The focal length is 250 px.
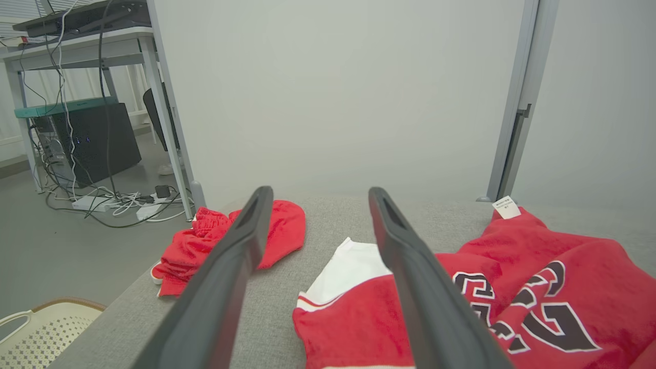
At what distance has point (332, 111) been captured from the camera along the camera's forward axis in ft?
2.371

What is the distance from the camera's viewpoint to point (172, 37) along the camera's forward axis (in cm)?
73.2

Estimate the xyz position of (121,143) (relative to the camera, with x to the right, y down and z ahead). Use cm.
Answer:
(-146.4, -26.1, 173.2)

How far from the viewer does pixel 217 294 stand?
0.203 feet

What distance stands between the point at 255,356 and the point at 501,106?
0.733m

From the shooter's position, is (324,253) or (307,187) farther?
(307,187)

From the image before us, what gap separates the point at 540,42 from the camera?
559 mm

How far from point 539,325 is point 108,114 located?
7.204 ft

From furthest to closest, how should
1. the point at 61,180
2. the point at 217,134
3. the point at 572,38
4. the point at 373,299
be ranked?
the point at 61,180
the point at 217,134
the point at 572,38
the point at 373,299

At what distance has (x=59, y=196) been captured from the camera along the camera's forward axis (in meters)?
1.447

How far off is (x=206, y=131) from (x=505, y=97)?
0.882 metres

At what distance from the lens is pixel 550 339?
0.197 m

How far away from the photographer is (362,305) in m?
0.208

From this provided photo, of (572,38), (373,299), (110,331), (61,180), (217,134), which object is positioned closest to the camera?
(373,299)

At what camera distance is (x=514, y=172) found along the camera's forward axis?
26.84 inches

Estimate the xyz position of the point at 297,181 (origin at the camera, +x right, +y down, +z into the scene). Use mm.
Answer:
(-101, 5, 838)

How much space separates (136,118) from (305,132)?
3185 millimetres

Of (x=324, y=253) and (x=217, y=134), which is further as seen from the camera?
(x=217, y=134)

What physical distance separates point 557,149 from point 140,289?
0.919 m

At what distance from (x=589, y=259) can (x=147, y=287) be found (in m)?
0.490

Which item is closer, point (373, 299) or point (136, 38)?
point (373, 299)

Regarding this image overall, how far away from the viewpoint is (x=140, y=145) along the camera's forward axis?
2395mm

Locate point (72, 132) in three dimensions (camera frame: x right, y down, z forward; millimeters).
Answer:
(-1527, -286, 1430)
